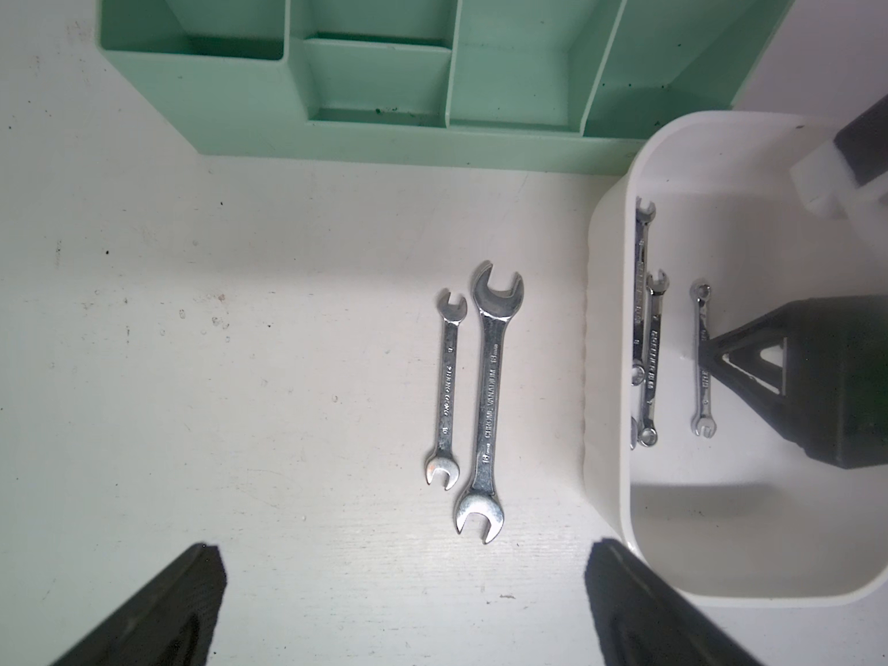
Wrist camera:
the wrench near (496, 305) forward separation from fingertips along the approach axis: 181 mm
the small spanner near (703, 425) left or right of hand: right
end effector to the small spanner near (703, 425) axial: 151 mm
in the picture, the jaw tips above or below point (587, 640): above
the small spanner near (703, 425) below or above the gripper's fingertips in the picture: above
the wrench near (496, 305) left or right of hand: right
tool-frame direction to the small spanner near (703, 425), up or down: down
